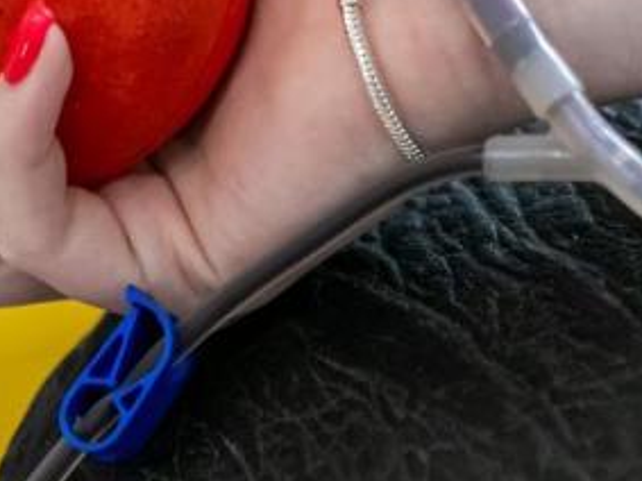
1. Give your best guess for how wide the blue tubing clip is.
around 1.5 centimeters
